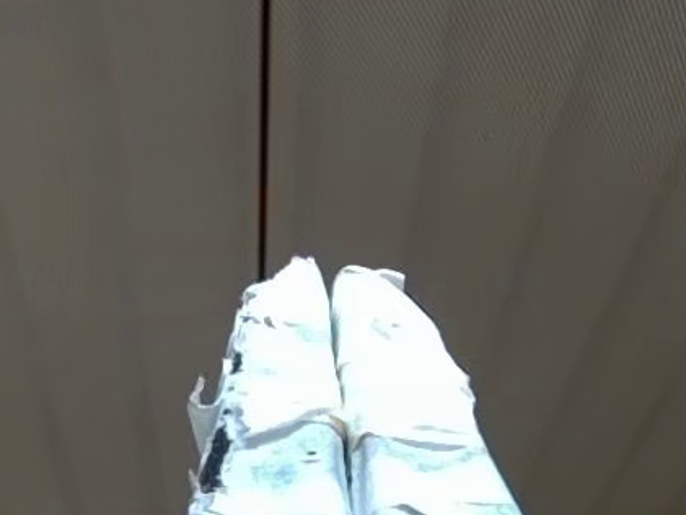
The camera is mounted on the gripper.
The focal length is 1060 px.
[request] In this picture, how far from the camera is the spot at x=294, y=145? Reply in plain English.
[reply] The spot at x=294, y=145 sits about 0.376 m away.
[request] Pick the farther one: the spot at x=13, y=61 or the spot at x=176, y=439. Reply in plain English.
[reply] My answer is the spot at x=176, y=439.
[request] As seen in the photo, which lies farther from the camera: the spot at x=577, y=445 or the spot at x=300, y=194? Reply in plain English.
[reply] The spot at x=577, y=445, it's more distant.
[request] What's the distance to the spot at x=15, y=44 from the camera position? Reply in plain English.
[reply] Maybe 0.330 m.
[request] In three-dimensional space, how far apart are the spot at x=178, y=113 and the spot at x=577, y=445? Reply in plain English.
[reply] Straight line: 0.307 m.
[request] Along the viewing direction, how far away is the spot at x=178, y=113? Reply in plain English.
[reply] 0.358 m, roughly.
